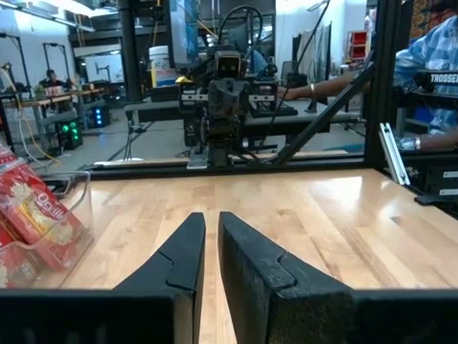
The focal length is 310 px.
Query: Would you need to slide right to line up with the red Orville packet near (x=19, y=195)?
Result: No.
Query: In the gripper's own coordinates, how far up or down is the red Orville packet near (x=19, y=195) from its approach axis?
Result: 118 mm down.
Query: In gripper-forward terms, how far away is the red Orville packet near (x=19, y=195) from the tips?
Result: Approx. 297 mm.
